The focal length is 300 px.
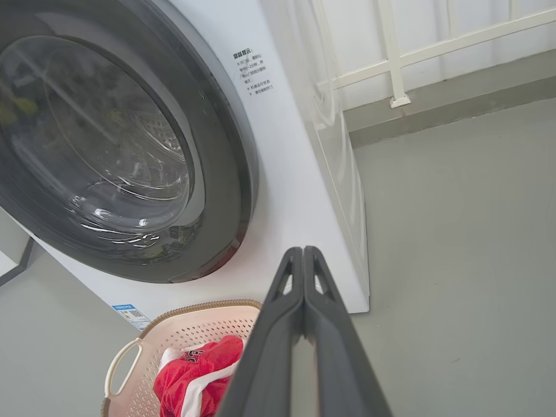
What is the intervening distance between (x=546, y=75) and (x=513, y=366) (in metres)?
0.979

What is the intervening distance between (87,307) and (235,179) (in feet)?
3.105

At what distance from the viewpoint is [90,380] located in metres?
0.714

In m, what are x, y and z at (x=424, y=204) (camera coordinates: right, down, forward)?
(0.379, -0.009, 0.742)

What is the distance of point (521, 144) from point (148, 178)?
0.952m

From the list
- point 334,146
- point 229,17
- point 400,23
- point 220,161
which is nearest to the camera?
point 229,17

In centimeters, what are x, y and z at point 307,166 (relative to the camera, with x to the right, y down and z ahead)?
(3.7, -5.2, 36.5)

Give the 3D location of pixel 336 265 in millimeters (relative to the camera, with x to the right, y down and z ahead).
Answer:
(92, 90, 460)

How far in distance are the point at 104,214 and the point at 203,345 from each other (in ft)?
1.014

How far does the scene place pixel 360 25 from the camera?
94.7 centimetres

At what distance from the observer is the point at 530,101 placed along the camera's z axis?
3.033 ft

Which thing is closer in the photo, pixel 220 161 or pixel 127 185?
pixel 220 161

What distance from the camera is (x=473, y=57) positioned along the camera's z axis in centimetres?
101.9

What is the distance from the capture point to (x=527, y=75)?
919 mm

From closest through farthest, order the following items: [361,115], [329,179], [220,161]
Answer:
[220,161], [329,179], [361,115]

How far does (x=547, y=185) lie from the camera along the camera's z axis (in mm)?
626

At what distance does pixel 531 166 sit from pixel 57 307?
5.081 ft

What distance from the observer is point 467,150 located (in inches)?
33.77

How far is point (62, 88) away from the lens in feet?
1.324

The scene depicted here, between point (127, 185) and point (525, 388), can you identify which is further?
point (127, 185)

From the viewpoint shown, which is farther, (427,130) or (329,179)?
(427,130)

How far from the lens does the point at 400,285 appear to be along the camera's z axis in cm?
57.5

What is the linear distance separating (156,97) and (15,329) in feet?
4.105
